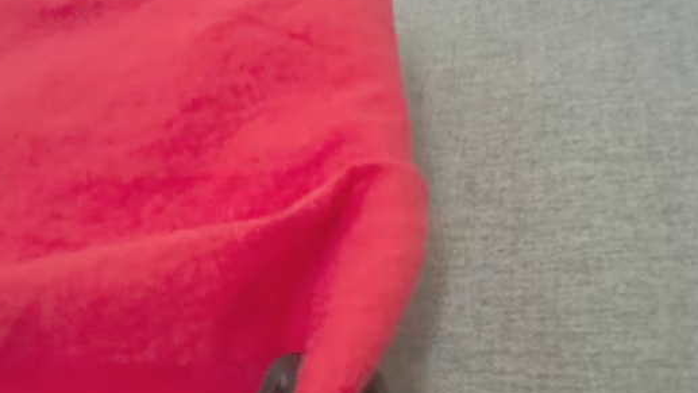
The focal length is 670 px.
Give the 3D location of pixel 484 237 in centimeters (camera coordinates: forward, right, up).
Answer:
(13.2, 2.7, -0.8)

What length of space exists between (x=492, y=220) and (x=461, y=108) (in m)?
0.042

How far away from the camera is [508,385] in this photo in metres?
0.105

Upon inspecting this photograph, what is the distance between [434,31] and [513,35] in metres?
0.026

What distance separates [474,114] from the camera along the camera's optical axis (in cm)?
16.4

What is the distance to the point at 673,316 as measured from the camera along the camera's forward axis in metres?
0.105

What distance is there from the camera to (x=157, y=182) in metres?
0.129

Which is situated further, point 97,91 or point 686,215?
point 97,91

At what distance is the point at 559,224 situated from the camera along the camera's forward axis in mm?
129

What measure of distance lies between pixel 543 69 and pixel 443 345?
83mm

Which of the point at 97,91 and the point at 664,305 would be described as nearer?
the point at 664,305

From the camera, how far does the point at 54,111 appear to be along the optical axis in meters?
0.141

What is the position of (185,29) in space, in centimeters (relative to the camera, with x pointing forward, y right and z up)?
(14.8, -3.4, 3.4)

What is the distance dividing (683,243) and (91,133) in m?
0.113

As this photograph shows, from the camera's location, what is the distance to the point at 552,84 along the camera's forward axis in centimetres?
16.3

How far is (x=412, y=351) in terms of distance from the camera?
0.381ft

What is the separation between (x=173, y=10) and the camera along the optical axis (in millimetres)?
154

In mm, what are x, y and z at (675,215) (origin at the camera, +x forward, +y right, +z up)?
(121, 59, -3)

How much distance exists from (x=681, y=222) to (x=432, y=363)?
0.051 m

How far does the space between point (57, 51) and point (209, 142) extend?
0.045 meters
